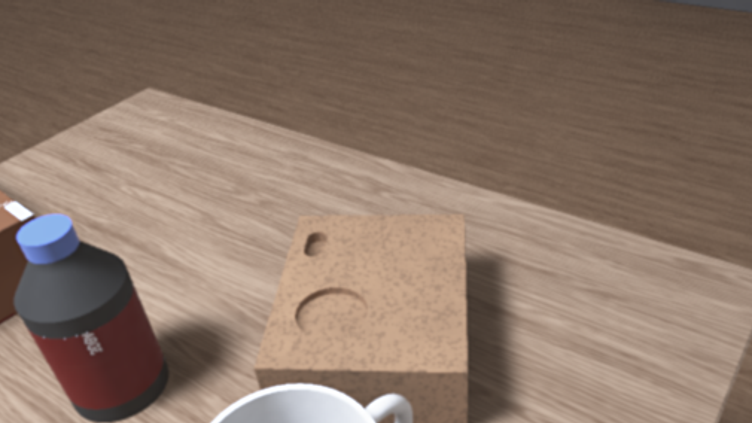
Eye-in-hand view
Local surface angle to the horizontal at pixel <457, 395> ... 90 deg
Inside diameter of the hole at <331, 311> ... 4.7 cm
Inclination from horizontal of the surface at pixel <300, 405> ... 89 deg
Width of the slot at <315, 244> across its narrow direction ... 1.5 cm
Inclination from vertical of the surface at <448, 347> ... 90 deg
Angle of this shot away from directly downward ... 55 deg
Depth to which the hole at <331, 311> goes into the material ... 0.6 cm
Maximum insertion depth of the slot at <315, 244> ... 0.9 cm
